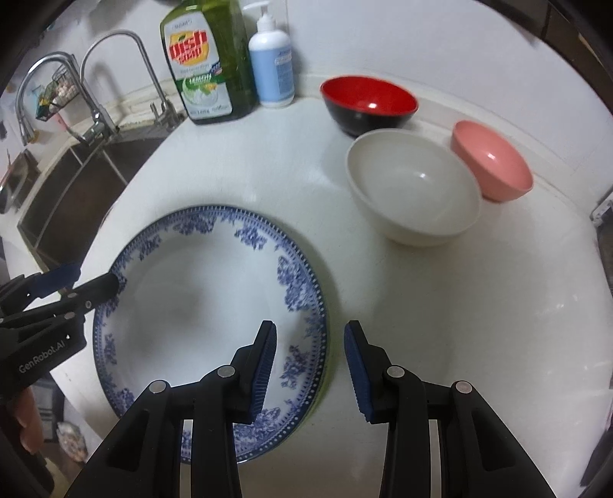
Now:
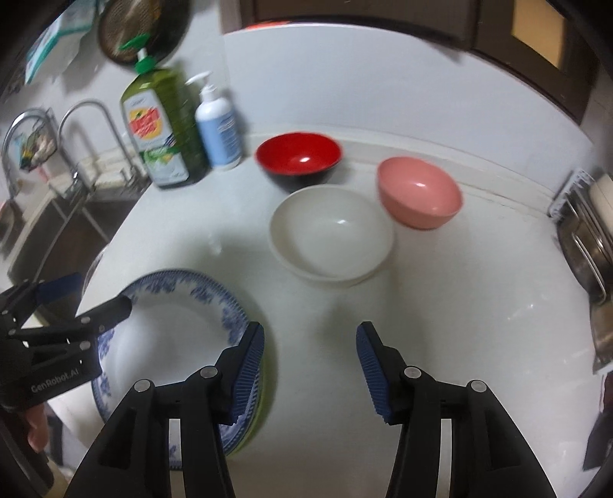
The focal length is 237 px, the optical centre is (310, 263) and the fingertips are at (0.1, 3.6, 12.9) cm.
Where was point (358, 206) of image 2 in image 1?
[442, 162]
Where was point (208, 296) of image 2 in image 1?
[260, 240]
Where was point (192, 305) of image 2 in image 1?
[234, 252]
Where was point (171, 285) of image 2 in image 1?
[209, 224]
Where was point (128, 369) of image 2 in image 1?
[142, 332]
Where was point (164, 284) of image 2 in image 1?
[199, 222]
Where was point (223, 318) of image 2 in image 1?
[280, 269]
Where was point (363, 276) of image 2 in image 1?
[443, 237]
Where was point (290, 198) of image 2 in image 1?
[367, 137]
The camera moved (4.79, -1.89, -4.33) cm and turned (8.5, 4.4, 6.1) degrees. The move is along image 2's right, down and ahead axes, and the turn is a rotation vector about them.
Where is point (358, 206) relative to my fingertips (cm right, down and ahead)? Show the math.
Same point in image 1: (442, 162)
Lens distortion: too large to triangulate
Estimated depth ≈ 25.8 cm
Right of the camera ≈ 5.5 cm
Down from the camera ≈ -6.4 cm
From the fingertips = (right, down, depth) - fingertips = (5.5, -6.4, 25.8) - (0.1, 3.6, 12.9) = (5.4, -10.0, 12.9) cm
Between the fingers? no
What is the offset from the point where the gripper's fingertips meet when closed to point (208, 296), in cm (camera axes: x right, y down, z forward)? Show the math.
Same point in image 1: (260, 240)
Lens distortion: too large to triangulate
Estimated depth ≈ 21.6 cm
Right of the camera ≈ -10.0 cm
Down from the camera ≈ 3.3 cm
From the fingertips = (right, down, depth) - fingertips = (-10.0, 3.3, 21.6) - (0.1, 3.6, 12.9) = (-10.1, -0.3, 8.7) cm
Between the fingers? no
